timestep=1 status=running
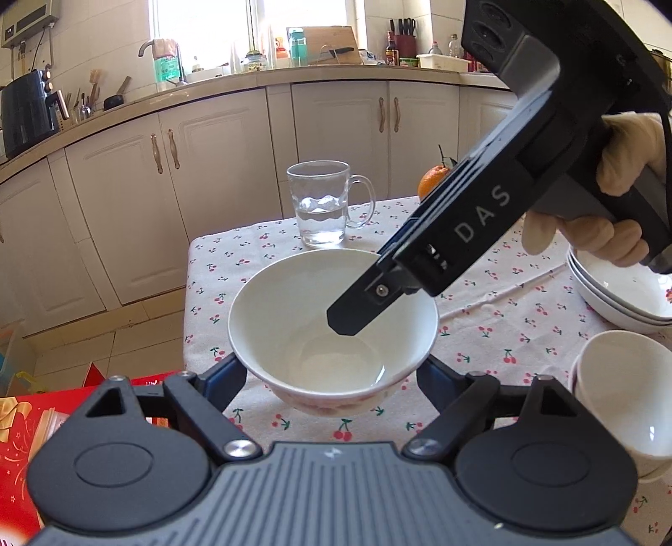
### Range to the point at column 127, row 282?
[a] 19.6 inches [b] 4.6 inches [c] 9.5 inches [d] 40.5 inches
[d] 40.5 inches

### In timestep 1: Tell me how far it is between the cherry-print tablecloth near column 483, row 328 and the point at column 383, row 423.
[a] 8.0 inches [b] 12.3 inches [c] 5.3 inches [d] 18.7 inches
[c] 5.3 inches

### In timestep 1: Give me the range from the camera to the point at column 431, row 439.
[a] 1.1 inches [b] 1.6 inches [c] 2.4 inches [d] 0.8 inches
[c] 2.4 inches

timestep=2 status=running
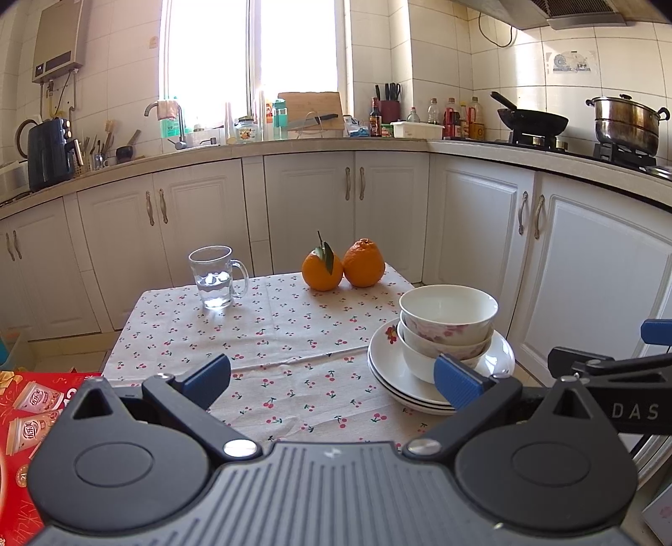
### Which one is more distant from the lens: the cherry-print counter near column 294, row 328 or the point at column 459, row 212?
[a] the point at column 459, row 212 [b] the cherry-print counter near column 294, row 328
[a] the point at column 459, row 212

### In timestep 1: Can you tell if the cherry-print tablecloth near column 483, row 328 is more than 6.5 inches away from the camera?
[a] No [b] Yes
[b] Yes

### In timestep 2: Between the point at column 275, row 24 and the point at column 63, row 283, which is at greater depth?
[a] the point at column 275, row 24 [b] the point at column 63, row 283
[a] the point at column 275, row 24

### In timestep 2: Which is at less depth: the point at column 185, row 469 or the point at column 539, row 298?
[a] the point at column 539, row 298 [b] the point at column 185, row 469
[b] the point at column 185, row 469

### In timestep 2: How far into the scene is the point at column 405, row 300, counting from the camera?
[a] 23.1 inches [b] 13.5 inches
[b] 13.5 inches

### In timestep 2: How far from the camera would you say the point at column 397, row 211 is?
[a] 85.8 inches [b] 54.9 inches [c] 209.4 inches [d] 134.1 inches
[b] 54.9 inches

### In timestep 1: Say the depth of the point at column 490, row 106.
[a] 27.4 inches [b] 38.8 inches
[b] 38.8 inches

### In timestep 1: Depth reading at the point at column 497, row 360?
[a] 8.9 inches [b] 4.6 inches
[a] 8.9 inches

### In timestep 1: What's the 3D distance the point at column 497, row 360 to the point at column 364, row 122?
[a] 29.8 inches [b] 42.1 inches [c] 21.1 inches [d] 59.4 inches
[b] 42.1 inches

